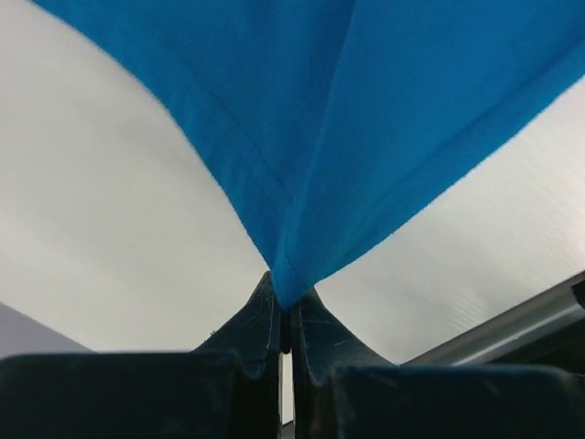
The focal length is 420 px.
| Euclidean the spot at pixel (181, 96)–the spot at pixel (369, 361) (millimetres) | 175 |
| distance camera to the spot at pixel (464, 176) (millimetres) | 180 |
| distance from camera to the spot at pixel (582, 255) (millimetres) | 196 |
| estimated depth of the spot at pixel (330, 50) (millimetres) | 156 |
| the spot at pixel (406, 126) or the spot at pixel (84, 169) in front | spot at pixel (406, 126) |
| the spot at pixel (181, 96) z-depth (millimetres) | 186 |
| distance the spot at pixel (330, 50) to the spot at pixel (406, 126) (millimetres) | 41 |
